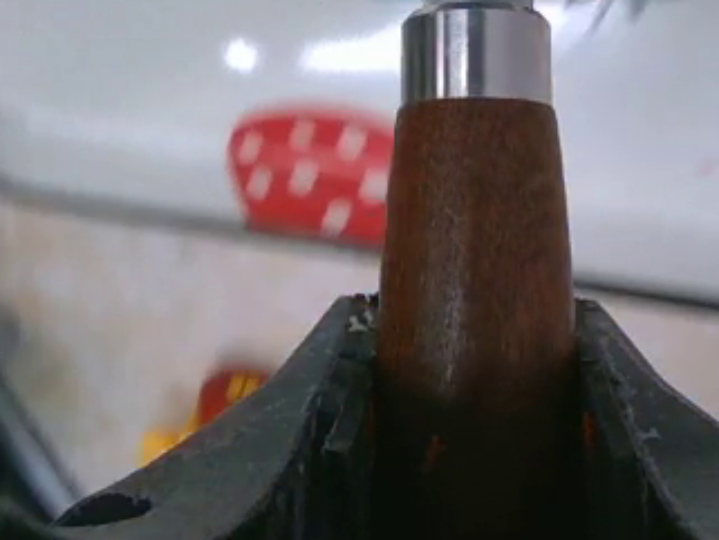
> Check whether the point at (451, 507) lies at a greater depth than the point at (375, 205). Answer yes or no.
no
> What distance is the point at (623, 478) from the camera at? I need it in cm. Leave out the unit.
8.3
> which is nearer, the point at (484, 72) or the point at (52, 92)
point at (484, 72)
> Tell me the distance from the viewpoint to the point at (435, 193). I need it in cm. Leave out the unit.
10.6
